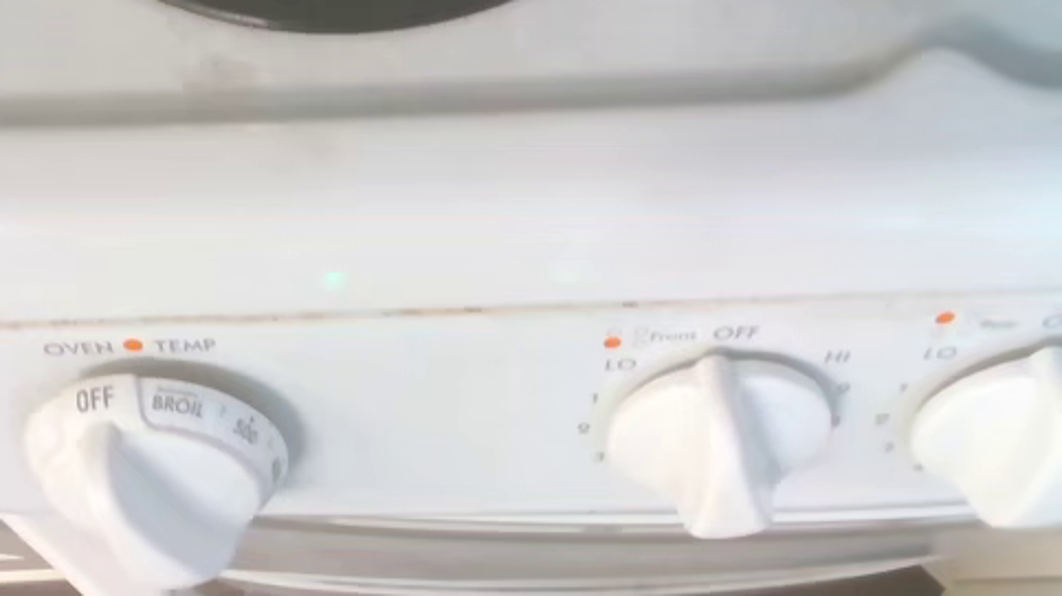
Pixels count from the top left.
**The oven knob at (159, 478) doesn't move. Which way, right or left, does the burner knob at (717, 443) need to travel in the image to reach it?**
left

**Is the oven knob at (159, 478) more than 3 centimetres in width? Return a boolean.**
True

